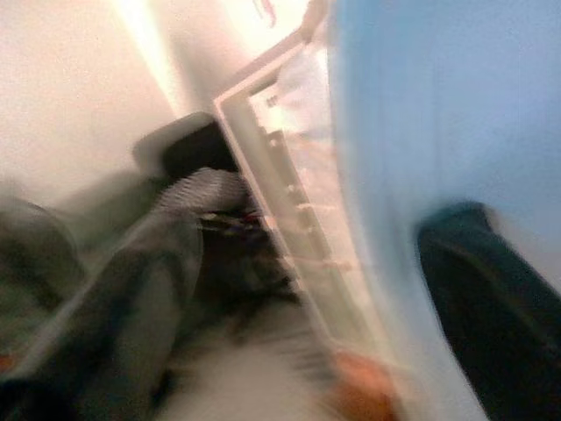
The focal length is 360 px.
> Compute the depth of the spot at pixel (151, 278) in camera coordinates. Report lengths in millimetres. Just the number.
66
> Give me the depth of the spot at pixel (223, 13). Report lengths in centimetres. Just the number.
76.0
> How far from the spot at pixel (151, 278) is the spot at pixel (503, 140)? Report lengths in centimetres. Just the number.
9.4
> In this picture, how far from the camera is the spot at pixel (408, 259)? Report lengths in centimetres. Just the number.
9.1
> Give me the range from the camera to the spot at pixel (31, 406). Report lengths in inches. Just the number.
2.1
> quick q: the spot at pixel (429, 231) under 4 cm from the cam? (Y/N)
N
